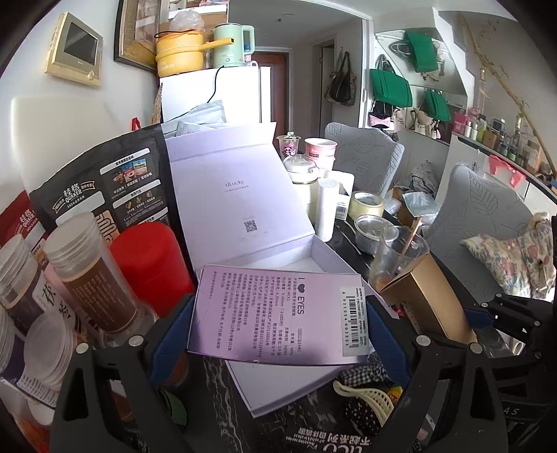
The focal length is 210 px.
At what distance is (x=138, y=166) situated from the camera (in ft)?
0.858

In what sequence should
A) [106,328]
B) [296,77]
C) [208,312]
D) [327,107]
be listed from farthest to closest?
[296,77], [327,107], [106,328], [208,312]

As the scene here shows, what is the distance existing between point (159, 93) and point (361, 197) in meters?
0.648

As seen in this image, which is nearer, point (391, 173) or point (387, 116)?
point (391, 173)

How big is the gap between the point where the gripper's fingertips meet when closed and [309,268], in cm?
27.3

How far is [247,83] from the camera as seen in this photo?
784mm

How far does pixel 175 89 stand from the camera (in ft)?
2.273

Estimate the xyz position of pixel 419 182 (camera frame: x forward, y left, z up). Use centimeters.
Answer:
(166.7, -135.8, 51.3)

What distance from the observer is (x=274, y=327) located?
0.314 feet

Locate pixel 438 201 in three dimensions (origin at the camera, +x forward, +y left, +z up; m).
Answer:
(1.472, -1.412, 0.301)

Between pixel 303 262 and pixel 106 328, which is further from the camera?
pixel 303 262

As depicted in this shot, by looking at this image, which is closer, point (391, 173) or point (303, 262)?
point (303, 262)

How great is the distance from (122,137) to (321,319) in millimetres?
337

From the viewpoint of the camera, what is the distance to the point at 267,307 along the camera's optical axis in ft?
0.333

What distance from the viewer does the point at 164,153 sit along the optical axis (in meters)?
0.289

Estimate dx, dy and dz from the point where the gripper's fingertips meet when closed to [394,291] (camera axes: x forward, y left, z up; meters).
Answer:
(0.014, -0.091, -0.009)

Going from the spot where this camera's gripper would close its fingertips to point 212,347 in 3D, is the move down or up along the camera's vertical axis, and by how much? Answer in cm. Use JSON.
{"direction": "down", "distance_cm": 1.9}

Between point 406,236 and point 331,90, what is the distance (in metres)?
2.193

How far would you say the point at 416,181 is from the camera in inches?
66.54

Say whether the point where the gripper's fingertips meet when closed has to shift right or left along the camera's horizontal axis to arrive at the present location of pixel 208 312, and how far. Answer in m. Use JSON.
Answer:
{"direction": "left", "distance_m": 0.035}

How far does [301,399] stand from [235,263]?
0.751 feet

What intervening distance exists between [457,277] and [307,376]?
54.0 cm

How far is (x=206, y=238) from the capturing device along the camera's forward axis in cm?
33.4

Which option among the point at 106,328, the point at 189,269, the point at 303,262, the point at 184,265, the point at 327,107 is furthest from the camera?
the point at 327,107

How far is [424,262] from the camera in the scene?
132 millimetres

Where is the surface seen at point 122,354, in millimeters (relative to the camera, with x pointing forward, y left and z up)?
(57, 59, -45)

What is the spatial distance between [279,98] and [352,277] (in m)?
4.026
